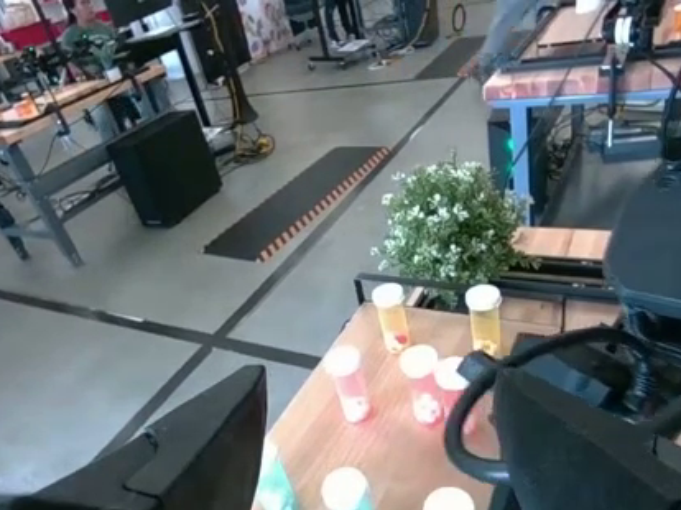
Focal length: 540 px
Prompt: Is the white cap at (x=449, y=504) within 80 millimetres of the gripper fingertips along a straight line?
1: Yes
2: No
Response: 2

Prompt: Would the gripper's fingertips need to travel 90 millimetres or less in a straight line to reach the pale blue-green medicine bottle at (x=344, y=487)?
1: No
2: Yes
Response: 1

